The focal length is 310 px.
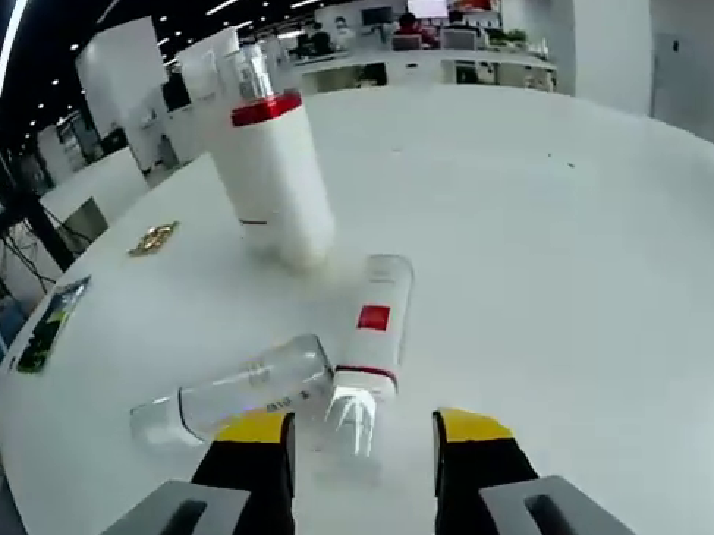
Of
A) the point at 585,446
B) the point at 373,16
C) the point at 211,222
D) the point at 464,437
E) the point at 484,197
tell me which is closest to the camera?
the point at 464,437

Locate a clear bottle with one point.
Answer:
(236, 390)

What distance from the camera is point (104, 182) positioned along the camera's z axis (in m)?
1.37

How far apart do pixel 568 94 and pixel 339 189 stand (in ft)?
8.02

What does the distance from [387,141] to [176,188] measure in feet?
1.20

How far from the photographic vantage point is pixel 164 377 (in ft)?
0.57

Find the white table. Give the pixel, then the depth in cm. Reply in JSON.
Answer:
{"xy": [595, 270], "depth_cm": 18.0}

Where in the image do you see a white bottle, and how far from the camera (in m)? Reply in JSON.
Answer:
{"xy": [270, 175], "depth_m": 0.182}

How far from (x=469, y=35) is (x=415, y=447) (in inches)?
152.97

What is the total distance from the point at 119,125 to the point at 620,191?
483.9 cm

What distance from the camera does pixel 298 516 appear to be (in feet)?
0.34

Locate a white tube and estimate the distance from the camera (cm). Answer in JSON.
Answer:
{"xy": [373, 321], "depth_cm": 14.9}

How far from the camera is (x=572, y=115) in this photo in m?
0.47

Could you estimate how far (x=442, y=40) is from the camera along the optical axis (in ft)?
9.09

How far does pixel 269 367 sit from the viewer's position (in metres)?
0.14

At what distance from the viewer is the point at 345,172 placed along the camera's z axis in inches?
14.06

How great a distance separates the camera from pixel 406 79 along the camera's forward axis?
1.84m

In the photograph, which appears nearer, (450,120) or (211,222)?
(211,222)

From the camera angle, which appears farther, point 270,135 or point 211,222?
point 211,222

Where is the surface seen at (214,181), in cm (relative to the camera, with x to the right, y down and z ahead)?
(-22.3, -13.7, 43.9)

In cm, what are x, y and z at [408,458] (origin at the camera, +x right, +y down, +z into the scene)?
(2.3, 8.7, 12.1)
